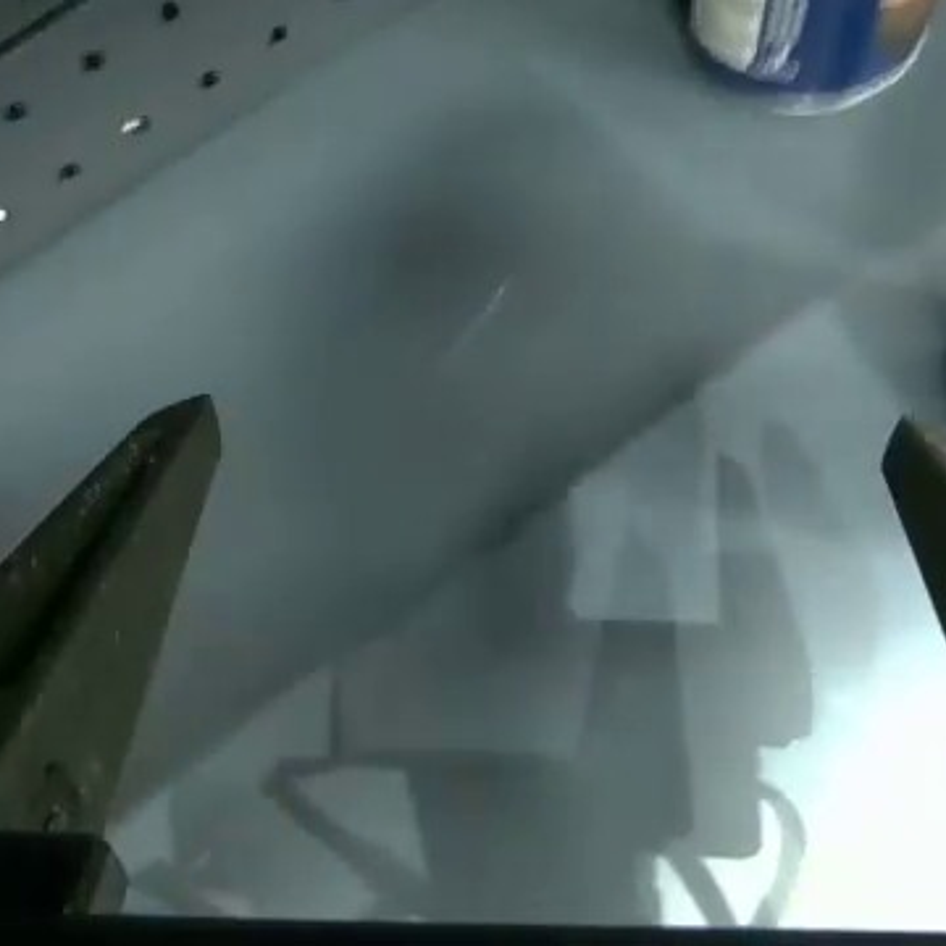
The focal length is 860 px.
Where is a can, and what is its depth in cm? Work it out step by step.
Pixel: (818, 51)
Edge pixels: (710, 57), (913, 57)
Apparent size = 913 − 710 = 203 px
Real size ≈ 5.3 cm
Depth = focal length × real size / apparent size = 860 × 5.3 / 203 = 22.5 cm
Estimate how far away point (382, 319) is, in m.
0.232
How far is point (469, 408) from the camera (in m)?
0.220
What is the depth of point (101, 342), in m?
0.239
